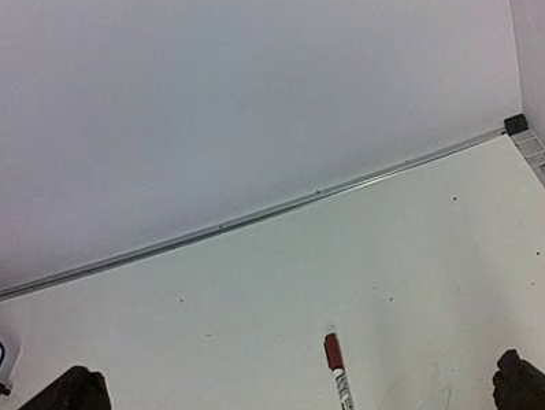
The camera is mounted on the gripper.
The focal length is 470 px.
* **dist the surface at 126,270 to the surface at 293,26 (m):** 0.43
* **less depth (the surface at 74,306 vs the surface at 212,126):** surface at 212,126
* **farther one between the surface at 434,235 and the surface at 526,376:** surface at 434,235
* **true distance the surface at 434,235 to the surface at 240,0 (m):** 0.33
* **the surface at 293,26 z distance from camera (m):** 0.50
